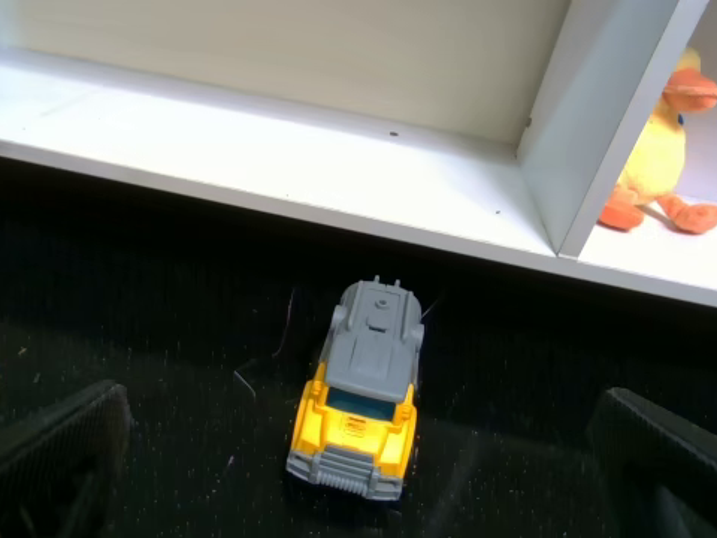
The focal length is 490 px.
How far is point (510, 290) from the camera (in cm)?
42.0
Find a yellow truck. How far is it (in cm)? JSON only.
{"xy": [353, 435], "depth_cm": 22.0}
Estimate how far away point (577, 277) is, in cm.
28.6
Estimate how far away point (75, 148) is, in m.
0.309
